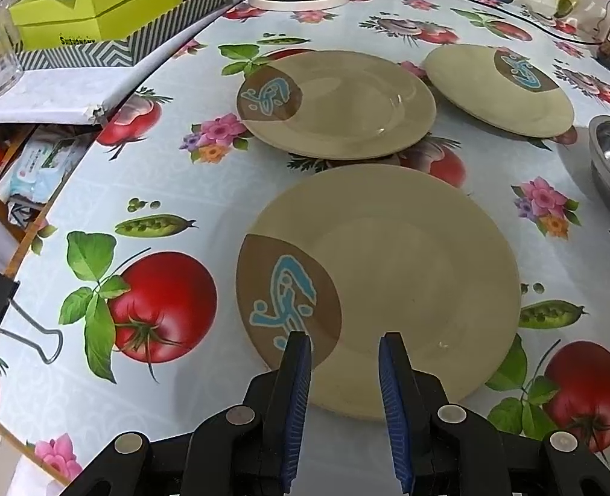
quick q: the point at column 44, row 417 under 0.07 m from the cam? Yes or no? no
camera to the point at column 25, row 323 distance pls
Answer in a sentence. From the viewpoint of this photo, the point at column 25, row 323 is 0.185 m away.
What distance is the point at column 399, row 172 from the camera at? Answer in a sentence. The point at column 399, row 172 appears at a camera distance of 0.220 m.
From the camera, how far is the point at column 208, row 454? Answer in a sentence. The point at column 208, row 454 sits 0.066 m from the camera.
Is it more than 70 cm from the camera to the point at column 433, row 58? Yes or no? no
